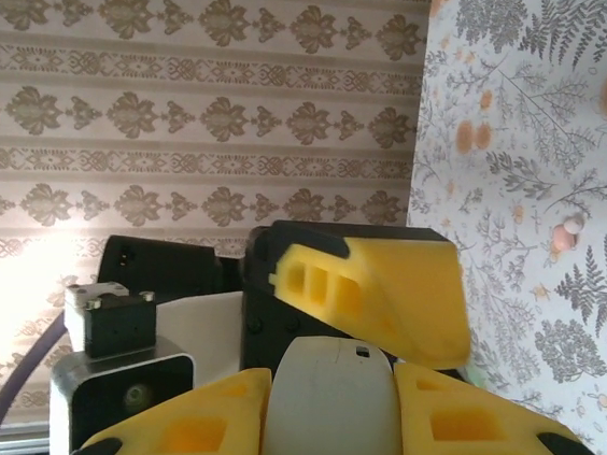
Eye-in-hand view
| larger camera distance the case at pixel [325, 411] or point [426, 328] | Point [426, 328] |
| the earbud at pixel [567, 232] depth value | 323 mm |
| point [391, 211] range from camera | 747 mm |
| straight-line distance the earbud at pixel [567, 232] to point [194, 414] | 341 mm |
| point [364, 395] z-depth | 77 mm |
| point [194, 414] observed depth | 72 mm |
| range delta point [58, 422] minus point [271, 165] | -561 mm |
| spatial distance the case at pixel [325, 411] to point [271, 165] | 638 mm |
